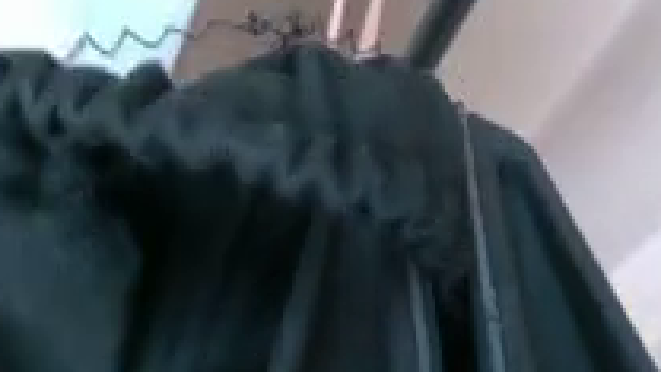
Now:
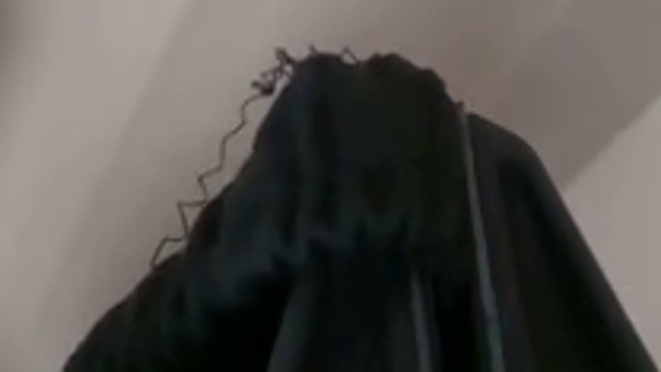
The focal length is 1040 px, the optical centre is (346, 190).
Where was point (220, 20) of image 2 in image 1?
[623, 73]
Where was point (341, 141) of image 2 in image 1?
on the gripper
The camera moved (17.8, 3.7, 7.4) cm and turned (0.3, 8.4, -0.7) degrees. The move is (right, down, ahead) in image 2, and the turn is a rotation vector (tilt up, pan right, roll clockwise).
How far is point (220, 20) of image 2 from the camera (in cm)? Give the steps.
Same point in image 1: (623, 73)
Lens distortion: small
Without the rotation = (623, 73) rotated by (-0.3, -8.4, 0.7) degrees = (466, 84)
Disparity in x = 466 − 220 = 246 px
Pixels from centre = 466 − 346 = 120 px
Depth = (focal length × move right − pixels from centre × move ahead) ÷ disparity = (1040 × 17.8 − 120 × 7.4) ÷ 246 = (18512 − 888) ÷ 246 = 17624 ÷ 246 = 71.6 cm
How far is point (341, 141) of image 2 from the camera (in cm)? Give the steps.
Same point in image 1: it moves with the camera, so can't triangulate
Estimated depth ≈ 10.5 cm
